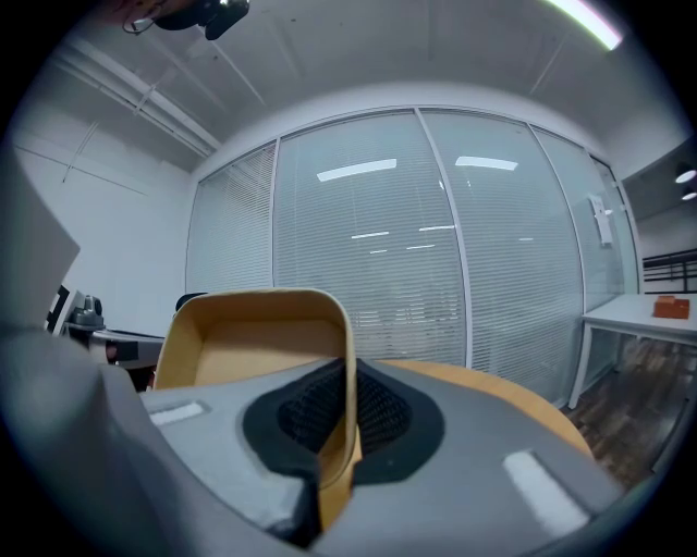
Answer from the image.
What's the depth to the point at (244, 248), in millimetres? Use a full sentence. The point at (244, 248) has a depth from the camera of 1065 millimetres.
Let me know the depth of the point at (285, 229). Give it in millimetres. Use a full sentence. The distance from the camera to the point at (285, 229) is 1008 millimetres.
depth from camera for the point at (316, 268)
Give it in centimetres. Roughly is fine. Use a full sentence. The point at (316, 268) appears at a camera distance of 95 centimetres.
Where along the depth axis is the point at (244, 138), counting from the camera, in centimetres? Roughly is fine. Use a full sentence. The point at (244, 138) has a depth from the camera of 119 centimetres.
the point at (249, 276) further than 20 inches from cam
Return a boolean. True
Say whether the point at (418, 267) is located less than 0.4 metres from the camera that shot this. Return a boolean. False
